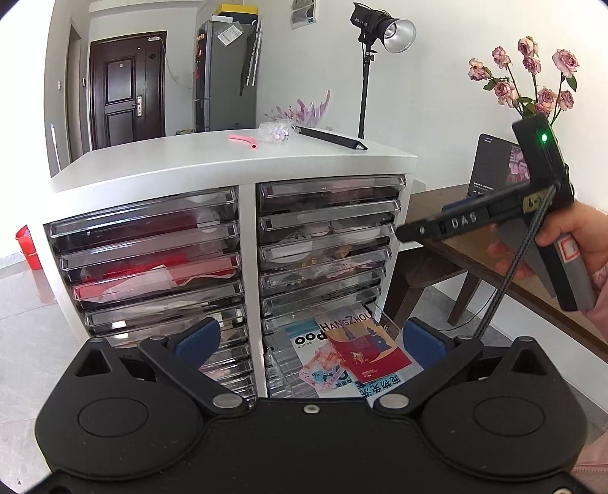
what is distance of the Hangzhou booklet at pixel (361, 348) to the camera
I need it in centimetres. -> Close to 47.7 cm.
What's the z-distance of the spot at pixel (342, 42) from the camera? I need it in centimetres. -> It's 144.9 cm away.
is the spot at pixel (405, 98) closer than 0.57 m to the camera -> no
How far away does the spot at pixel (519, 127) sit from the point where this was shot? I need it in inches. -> That's 6.3 in.
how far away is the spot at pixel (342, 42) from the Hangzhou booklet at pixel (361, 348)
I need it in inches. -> That's roughly 70.3 in.
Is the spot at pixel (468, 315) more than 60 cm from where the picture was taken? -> yes
